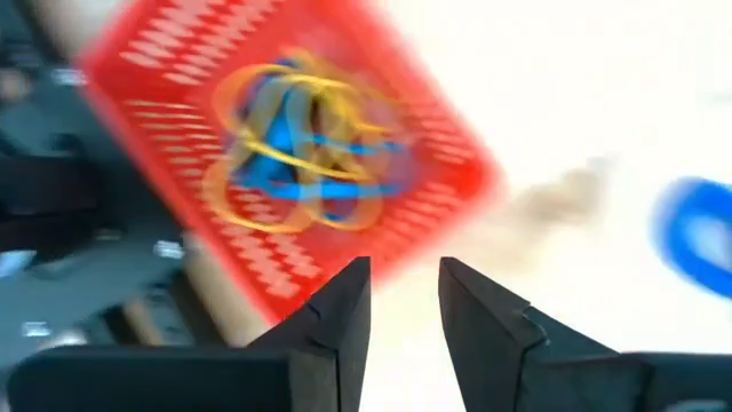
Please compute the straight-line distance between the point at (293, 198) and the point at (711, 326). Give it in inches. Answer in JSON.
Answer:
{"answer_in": 8.8}
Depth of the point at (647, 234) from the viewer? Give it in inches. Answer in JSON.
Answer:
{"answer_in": 7.2}
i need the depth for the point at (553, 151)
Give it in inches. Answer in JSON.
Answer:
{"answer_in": 7.3}
